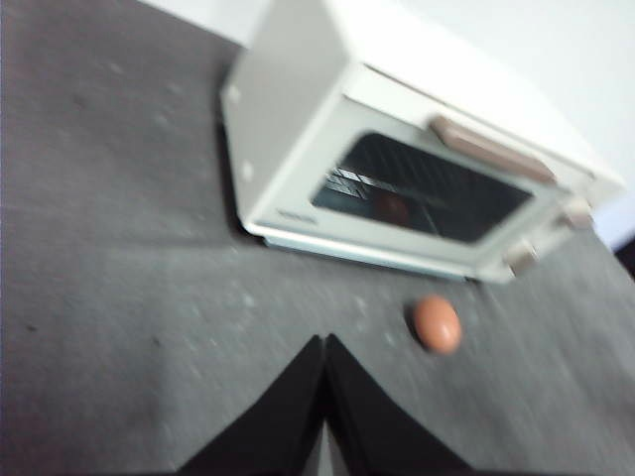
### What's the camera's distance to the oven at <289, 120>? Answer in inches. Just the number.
13.5

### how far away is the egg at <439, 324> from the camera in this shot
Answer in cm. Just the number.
44.3

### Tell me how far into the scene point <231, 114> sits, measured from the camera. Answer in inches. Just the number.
18.2

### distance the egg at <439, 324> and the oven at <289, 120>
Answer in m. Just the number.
0.245

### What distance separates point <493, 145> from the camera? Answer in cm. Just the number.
35.2

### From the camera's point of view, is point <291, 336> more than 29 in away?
No

